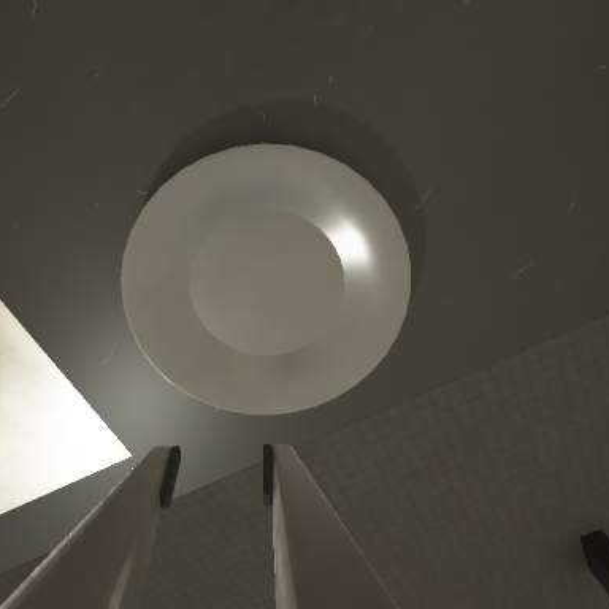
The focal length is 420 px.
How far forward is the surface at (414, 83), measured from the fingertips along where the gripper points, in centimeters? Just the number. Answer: 20.9
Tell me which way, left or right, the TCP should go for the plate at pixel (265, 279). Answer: right
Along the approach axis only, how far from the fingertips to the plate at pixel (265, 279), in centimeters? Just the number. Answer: 20.3
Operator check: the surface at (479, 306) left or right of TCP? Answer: right
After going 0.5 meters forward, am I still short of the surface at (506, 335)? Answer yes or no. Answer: no
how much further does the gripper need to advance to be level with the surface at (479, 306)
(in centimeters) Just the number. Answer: 21.0
